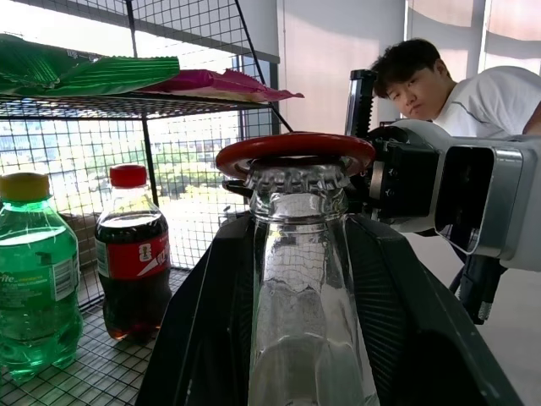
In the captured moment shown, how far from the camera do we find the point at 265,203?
0.302 ft

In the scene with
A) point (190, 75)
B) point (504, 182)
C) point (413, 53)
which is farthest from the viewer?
point (413, 53)

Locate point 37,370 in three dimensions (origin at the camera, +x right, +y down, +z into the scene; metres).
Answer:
(-0.180, 0.130, 0.257)

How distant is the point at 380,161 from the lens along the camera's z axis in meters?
0.152

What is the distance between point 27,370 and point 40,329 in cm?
3.5

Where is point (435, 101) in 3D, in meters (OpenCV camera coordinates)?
(0.493, -0.301, 0.999)

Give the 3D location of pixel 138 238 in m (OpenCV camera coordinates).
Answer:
(-0.109, 0.029, 0.277)

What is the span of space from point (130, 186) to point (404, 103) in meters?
0.932

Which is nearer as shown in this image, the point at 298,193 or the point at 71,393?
the point at 298,193

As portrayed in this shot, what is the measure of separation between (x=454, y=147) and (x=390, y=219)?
0.041 metres

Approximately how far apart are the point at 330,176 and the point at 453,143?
0.086 metres

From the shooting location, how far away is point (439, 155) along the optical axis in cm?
14.5

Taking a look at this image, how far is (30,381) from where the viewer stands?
0.256 meters

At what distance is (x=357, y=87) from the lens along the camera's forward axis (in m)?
0.175

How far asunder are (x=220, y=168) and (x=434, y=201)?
4.11 inches

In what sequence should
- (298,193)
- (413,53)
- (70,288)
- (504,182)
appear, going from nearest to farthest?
(298,193) < (504,182) < (70,288) < (413,53)

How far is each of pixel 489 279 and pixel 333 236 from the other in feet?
0.253

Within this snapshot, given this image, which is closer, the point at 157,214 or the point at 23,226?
the point at 23,226

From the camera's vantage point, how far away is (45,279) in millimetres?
239

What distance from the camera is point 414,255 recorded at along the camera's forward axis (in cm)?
7.5

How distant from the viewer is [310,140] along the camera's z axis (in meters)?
0.079

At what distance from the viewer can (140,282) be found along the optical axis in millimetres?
285

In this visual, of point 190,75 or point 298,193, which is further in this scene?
point 190,75
